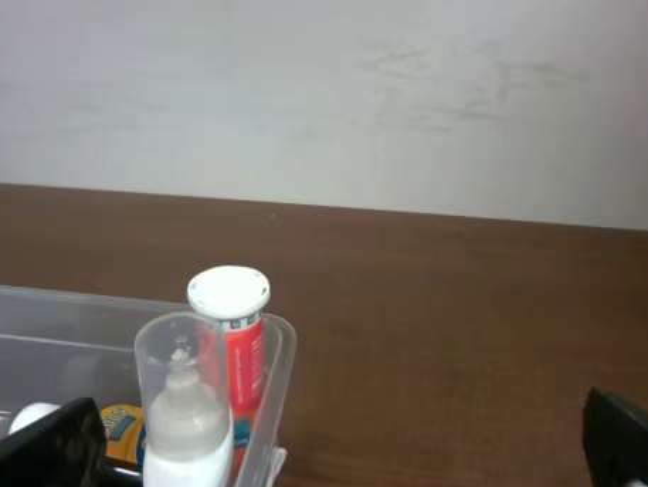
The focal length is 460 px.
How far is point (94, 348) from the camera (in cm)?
26.5
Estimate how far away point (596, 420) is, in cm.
8.6
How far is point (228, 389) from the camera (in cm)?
18.4
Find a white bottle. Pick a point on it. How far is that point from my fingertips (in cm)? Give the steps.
Where the fingertips would meet: pixel (323, 423), depth: about 9.5 cm
White bottle: pixel (185, 399), depth: about 15.6 cm
Ahead = object depth - fingertip depth = 15.6 - 9.5 = 6.1 cm
Right of the fingertips: about -4.7 cm
Down from the fingertips: about 1.5 cm
Straight-line distance = sqrt(ahead^2 + right^2 + down^2) = sqrt(6.1^2 + (-4.7)^2 + 1.5^2) = 7.8 cm
